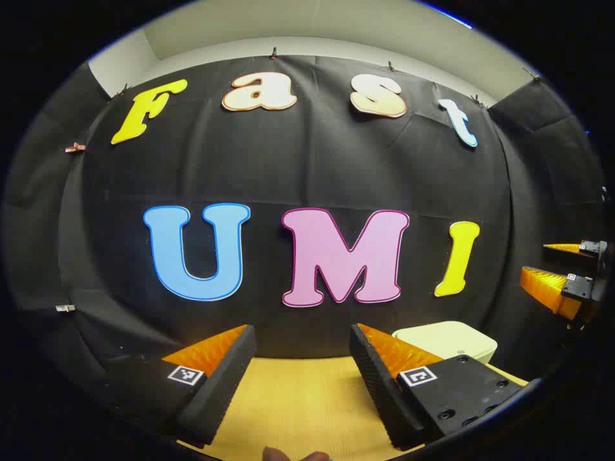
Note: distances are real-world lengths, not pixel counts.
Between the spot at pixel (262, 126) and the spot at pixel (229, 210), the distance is 28.0 cm.
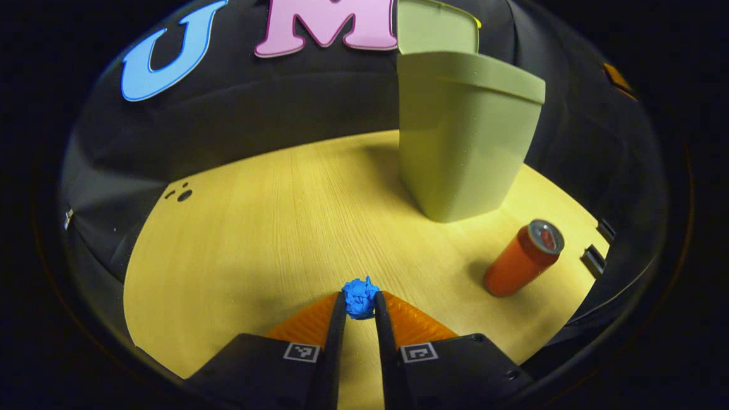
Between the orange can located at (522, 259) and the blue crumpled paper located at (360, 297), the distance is 16.3 cm.
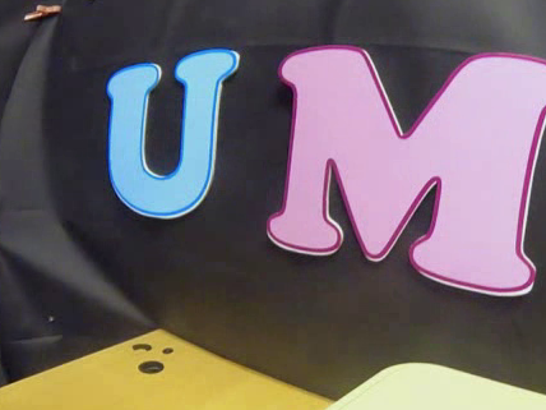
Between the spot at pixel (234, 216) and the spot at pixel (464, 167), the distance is 32.9 cm.
